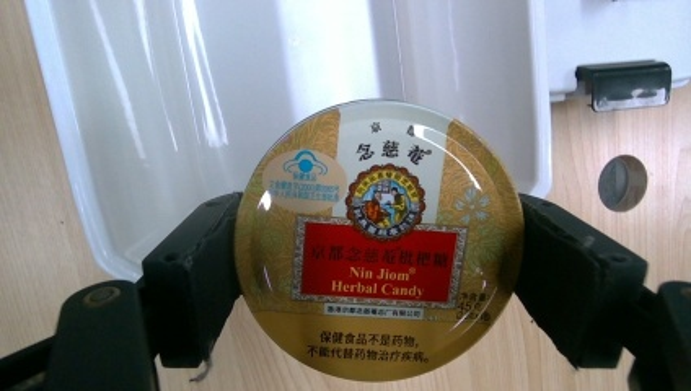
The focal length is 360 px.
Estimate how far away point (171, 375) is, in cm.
25.5
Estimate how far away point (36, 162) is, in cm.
22.5
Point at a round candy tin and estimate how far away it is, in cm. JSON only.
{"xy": [380, 227], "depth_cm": 7.2}
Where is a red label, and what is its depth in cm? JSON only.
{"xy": [359, 266], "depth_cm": 7.3}
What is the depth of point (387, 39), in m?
0.253
